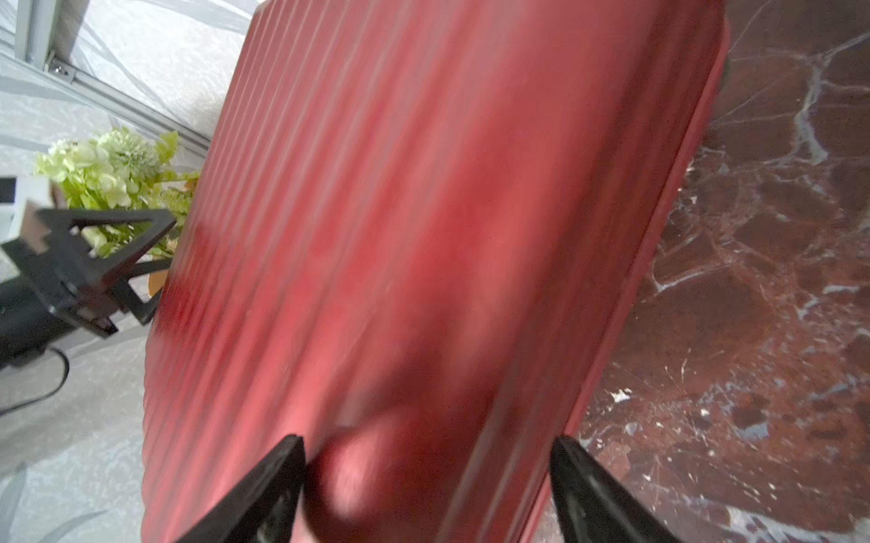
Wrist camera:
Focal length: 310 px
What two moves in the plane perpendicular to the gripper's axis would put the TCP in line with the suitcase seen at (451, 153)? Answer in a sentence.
The alignment correction needed for the suitcase seen at (451, 153) in the tool frame is 0.7 centimeters to the right and 7.7 centimeters up.

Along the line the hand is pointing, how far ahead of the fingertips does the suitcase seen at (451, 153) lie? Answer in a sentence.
Moving straight along its axis, the tool tip reaches the level of the suitcase seen at (451, 153) after 3.3 centimeters.

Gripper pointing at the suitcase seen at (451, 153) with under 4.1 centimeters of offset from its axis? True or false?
False

